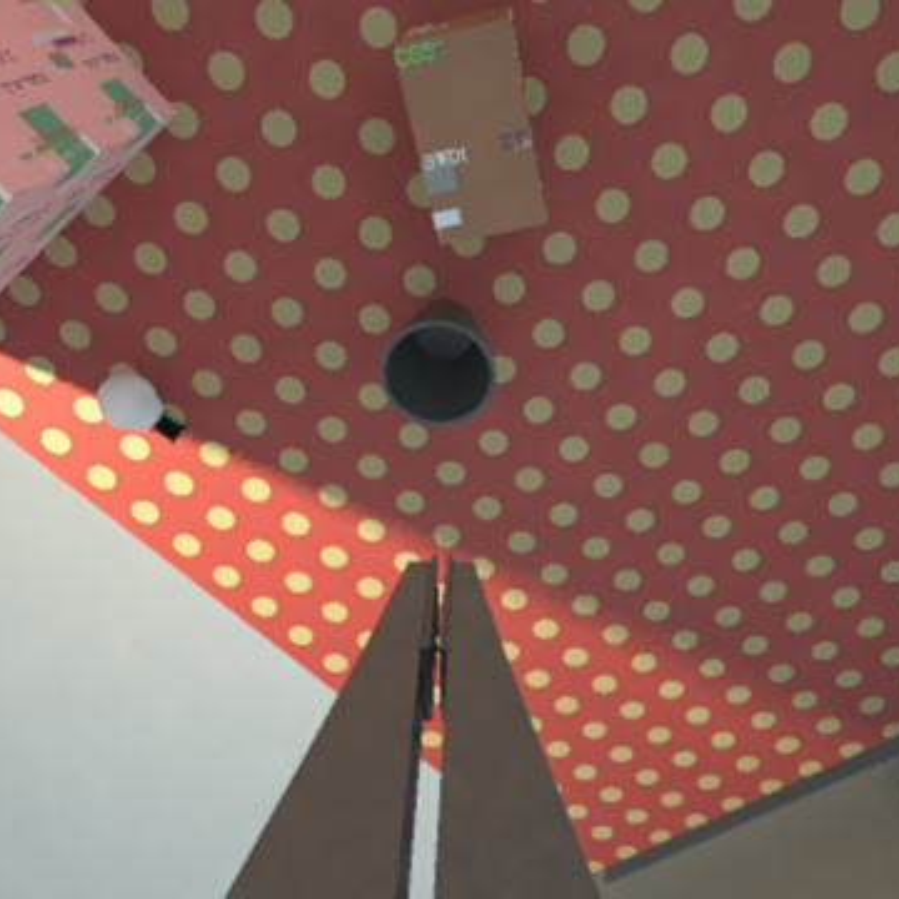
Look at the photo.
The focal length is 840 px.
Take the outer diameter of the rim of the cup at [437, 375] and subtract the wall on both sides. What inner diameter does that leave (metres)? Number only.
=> 0.05
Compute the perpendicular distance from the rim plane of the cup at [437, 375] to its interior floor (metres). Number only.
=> 0.05
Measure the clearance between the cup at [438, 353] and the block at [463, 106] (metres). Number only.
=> 0.04
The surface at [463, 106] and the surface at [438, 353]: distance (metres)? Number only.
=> 0.14
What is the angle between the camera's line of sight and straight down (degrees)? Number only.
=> 31
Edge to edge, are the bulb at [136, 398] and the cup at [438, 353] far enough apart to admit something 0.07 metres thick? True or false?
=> True
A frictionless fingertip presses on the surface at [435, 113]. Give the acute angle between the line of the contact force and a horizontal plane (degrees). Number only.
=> 90
